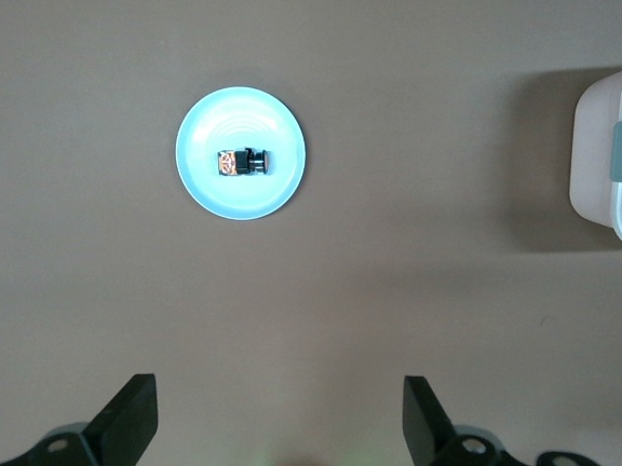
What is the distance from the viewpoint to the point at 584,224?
2.032 feet

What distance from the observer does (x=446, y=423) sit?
117mm

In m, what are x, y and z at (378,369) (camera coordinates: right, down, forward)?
(0.108, 0.219, 0.668)

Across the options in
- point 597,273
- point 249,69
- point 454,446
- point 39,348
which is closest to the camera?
point 454,446

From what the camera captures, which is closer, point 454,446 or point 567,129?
point 454,446

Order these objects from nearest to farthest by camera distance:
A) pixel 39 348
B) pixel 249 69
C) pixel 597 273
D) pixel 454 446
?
1. pixel 454 446
2. pixel 249 69
3. pixel 597 273
4. pixel 39 348

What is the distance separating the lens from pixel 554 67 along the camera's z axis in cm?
58.1

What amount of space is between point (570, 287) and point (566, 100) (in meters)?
0.276

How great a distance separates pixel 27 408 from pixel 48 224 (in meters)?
0.325

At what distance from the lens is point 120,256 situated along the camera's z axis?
64.3cm

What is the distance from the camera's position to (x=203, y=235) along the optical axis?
634mm

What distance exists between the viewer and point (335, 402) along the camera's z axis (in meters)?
0.680

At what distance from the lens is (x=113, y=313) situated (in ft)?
2.166

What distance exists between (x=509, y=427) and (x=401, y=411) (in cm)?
18.1

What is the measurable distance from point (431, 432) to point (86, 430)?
9.6 centimetres

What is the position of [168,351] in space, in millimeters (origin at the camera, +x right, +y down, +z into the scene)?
(-230, 192, 670)

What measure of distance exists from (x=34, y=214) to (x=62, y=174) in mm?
79

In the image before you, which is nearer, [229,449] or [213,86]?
[213,86]

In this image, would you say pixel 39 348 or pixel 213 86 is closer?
pixel 213 86

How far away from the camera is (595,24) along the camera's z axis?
57.0 centimetres

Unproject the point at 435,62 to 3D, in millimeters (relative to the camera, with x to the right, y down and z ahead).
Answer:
(173, -237, 583)

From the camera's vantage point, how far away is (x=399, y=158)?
607 mm

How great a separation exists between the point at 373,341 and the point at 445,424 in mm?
559
